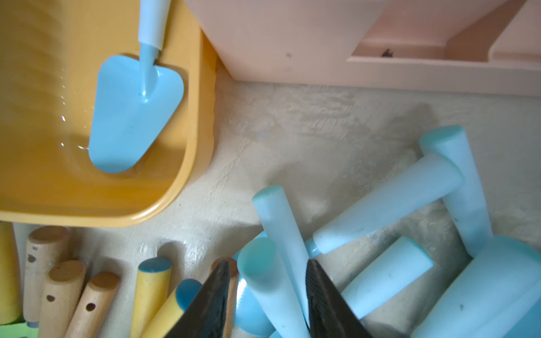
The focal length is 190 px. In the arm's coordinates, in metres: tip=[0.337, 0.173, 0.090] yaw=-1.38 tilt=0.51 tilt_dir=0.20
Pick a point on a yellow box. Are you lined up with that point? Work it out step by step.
Yellow box: pixel (61, 37)
Where the gripper would land: (268, 245)
Offset right in the picture ≈ -0.183 m
Offset up in the picture ≈ 0.159 m
Picture right, in the arm's axes = (cos(yaw), sin(yaw)) = (cos(-1.38), sin(-1.38)) = (0.190, -0.982)
Picture up, in the arm's axes = (-sin(yaw), cos(yaw)) = (0.982, 0.190)
Move = offset right * picture right + offset up * picture up = -0.183 * (0.190, -0.982) + 0.159 * (0.982, 0.190) = (0.121, 0.210) m
Goal = tip + move = (0.337, 0.173) + (0.121, 0.210) = (0.458, 0.383) m
Length of the move = sqrt(0.121^2 + 0.210^2) = 0.242 m
Lined up (within 0.02 m)? 0.242 >= 0.02, so no
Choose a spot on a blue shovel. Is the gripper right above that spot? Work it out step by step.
Blue shovel: pixel (139, 92)
Where the gripper would land: (268, 245)
Offset right in the picture ≈ -0.107 m
Offset up in the picture ≈ 0.110 m
Picture right, in the arm's axes = (cos(yaw), sin(yaw)) = (cos(-1.38), sin(-1.38)) = (0.190, -0.982)
Picture up, in the arm's axes = (-sin(yaw), cos(yaw)) = (0.982, 0.190)
Move = offset right * picture right + offset up * picture up = -0.107 * (0.190, -0.982) + 0.110 * (0.982, 0.190) = (0.088, 0.126) m
Goal = tip + move = (0.337, 0.173) + (0.088, 0.126) = (0.425, 0.299) m
Length of the move = sqrt(0.088^2 + 0.126^2) = 0.154 m
Lined up (within 0.02 m)? 0.154 >= 0.02, so no
